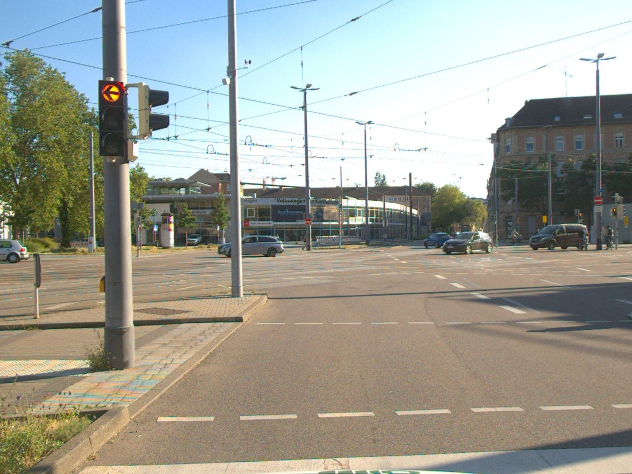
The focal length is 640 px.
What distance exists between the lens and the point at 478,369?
755 cm

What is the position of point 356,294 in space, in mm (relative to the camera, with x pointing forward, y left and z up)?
(17174, -1092, -1472)

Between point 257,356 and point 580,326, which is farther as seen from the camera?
point 580,326

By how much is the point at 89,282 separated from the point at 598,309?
54.7ft

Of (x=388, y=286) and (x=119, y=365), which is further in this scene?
(x=388, y=286)

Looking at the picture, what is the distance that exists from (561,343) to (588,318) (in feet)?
11.0

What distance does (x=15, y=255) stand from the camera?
40.0 metres

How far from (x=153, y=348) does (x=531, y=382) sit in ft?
16.3

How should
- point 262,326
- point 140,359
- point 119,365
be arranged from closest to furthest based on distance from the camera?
point 119,365 < point 140,359 < point 262,326

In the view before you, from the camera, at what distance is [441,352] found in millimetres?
8543

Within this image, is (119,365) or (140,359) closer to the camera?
(119,365)

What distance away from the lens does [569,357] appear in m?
8.39

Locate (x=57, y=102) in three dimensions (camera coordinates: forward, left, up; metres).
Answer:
(71.26, 28.56, 14.12)

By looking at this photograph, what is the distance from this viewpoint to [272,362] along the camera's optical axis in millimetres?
7904

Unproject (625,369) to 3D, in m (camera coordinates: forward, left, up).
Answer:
(7.55, -3.71, -1.51)

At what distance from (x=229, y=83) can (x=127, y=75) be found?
7.45m

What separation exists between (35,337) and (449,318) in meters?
7.29

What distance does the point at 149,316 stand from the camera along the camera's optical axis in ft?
38.4

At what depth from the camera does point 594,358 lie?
325 inches

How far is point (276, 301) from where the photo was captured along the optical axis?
15.0 m

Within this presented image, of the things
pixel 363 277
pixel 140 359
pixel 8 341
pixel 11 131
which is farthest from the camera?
pixel 11 131

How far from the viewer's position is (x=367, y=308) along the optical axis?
45.3 ft

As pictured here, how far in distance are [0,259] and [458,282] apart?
30.7 metres
